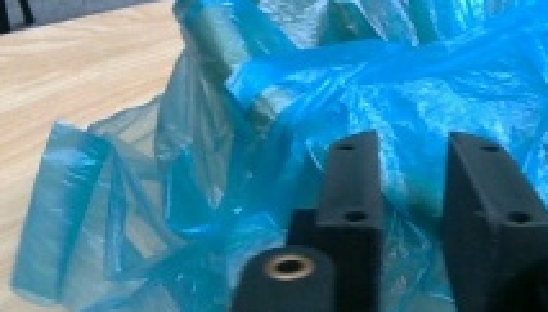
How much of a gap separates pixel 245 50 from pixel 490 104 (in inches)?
2.38

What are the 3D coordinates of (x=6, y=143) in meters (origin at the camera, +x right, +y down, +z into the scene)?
(-0.168, -0.008, 0.386)

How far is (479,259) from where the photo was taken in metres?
0.077

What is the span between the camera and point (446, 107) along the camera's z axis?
12.3cm

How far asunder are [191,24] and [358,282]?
0.098 m

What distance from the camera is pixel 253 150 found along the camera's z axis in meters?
0.132

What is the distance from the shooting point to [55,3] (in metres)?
1.602

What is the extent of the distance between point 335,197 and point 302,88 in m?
0.055

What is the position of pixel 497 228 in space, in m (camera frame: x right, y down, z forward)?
(0.030, 0.010, 0.071)

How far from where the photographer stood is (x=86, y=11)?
5.224ft

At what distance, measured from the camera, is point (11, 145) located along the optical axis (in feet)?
1.260

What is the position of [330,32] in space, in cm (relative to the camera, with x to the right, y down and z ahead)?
(2.0, -4.2, 18.8)

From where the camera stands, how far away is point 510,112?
0.414 ft

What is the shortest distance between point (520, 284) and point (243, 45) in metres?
0.090

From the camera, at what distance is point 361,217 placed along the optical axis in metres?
0.077

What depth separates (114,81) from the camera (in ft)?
1.452

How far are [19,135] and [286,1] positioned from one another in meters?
0.267
